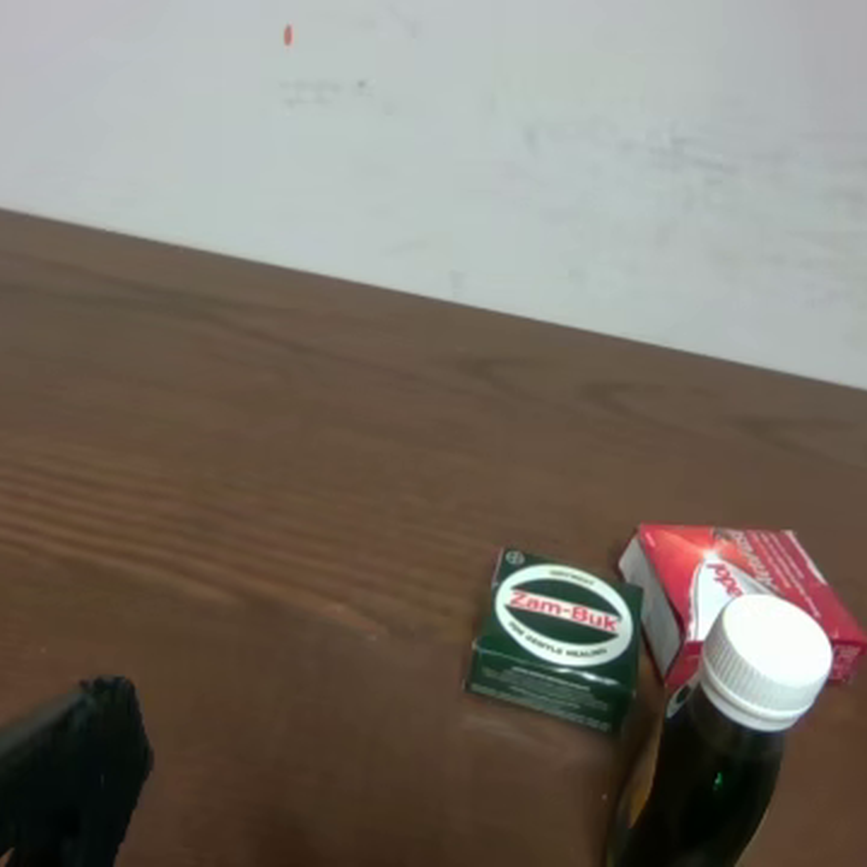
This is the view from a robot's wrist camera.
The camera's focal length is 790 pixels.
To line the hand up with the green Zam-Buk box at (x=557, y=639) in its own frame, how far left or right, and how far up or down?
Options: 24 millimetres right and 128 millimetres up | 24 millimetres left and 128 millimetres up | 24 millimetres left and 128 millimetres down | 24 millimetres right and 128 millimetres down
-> 24 millimetres right and 128 millimetres down
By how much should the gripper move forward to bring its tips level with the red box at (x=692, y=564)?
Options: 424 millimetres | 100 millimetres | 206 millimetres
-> 206 millimetres
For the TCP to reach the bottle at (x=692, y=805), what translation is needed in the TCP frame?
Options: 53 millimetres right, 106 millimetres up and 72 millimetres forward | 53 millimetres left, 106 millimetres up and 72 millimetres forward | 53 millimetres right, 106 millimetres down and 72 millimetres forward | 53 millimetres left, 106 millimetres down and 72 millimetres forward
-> 53 millimetres right, 106 millimetres down and 72 millimetres forward
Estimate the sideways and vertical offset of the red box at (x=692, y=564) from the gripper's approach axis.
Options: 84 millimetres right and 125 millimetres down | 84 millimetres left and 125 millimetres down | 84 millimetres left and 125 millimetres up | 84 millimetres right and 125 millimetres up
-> 84 millimetres right and 125 millimetres down
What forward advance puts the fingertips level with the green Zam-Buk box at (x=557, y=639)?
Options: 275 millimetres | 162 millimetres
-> 162 millimetres
